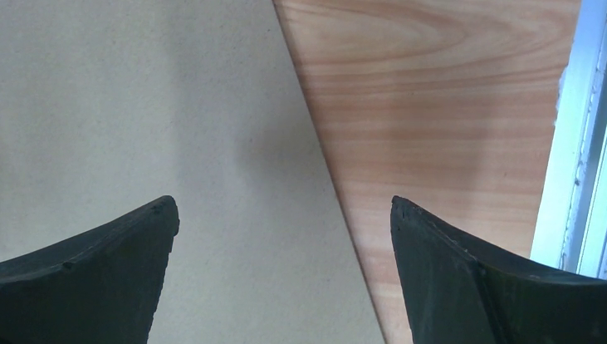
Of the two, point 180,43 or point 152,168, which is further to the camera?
point 152,168

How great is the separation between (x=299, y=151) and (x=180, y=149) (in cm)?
6.4

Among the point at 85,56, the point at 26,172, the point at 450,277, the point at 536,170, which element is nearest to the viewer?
the point at 450,277

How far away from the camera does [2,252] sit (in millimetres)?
237

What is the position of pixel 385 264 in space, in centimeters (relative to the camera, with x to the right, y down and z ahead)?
(4.2, 4.8, 18.6)

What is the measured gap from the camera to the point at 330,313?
202mm

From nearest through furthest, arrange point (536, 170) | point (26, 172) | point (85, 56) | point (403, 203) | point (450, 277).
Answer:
point (450, 277)
point (403, 203)
point (536, 170)
point (85, 56)
point (26, 172)

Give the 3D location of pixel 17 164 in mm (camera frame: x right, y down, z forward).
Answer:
(-174, -4, 210)

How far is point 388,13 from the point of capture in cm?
14.6

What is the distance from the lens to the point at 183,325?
228 millimetres

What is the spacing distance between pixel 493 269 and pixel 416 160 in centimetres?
9.4

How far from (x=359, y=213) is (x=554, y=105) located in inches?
3.74

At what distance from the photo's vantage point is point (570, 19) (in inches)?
5.33

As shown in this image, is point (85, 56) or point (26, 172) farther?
point (26, 172)

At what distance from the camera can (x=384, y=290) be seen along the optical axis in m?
0.192

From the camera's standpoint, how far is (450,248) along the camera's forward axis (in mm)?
91

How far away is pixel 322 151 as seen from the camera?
0.172 meters

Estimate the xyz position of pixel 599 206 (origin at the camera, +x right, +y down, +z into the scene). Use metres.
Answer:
(0.129, 0.015, 0.157)

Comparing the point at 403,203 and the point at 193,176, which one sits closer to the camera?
the point at 403,203

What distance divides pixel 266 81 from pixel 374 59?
5.0 centimetres

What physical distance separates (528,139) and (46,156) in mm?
253

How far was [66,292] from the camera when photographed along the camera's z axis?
7.9 centimetres

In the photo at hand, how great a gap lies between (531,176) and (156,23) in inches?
7.28
